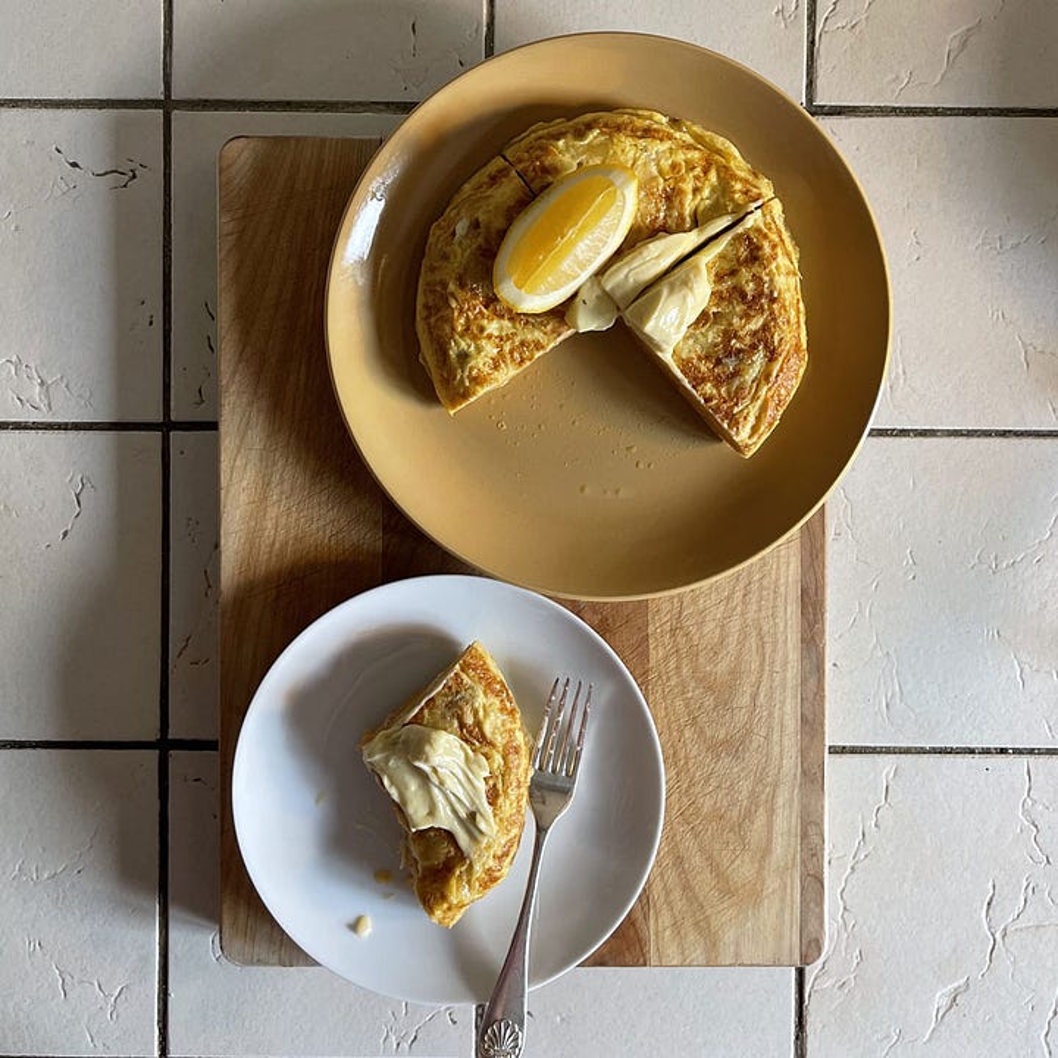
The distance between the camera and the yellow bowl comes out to 84 centimeters.
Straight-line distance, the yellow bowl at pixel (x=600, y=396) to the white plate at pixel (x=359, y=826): 24 centimeters.
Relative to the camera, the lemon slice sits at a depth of 79 centimeters.
